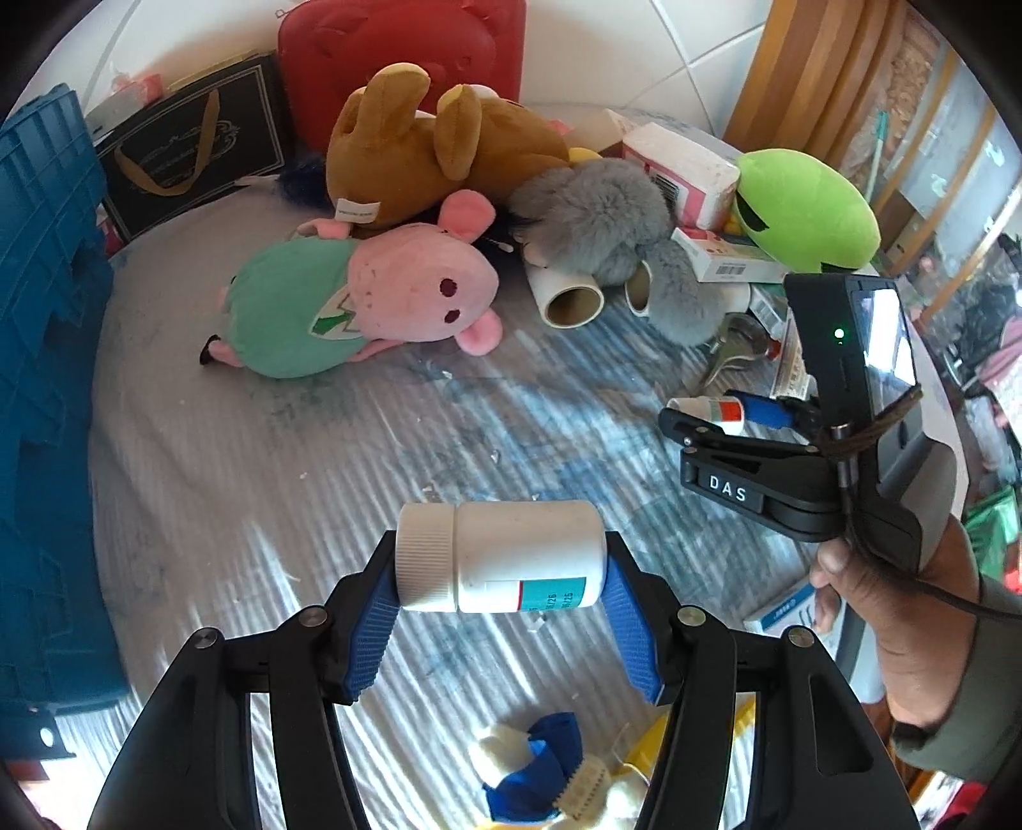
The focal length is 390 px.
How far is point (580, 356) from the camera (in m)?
0.26
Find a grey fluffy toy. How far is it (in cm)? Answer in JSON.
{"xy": [594, 217], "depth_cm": 20.7}
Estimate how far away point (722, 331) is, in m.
0.26
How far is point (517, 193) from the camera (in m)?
0.22
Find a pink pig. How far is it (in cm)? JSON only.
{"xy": [320, 301], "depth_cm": 19.0}
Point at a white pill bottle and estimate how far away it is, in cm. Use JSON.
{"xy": [477, 557], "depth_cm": 9.7}
